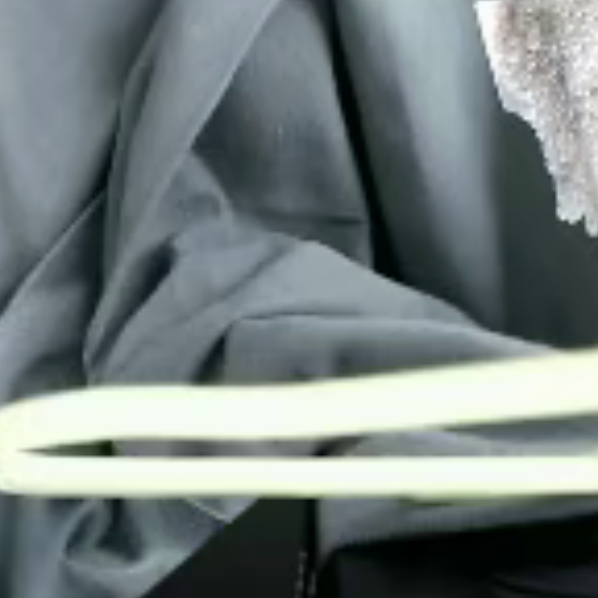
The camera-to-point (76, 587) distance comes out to 28 cm.
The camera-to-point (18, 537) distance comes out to 28 cm.
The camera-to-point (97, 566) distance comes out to 28 cm.
